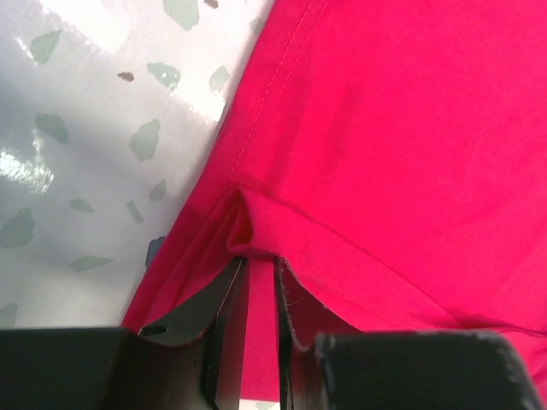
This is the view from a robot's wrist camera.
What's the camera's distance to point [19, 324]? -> I'd estimate 5 in.
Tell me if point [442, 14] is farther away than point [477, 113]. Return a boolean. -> False
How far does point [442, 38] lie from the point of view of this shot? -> It's about 7 in away.
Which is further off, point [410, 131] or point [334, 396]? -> Point [410, 131] is farther.
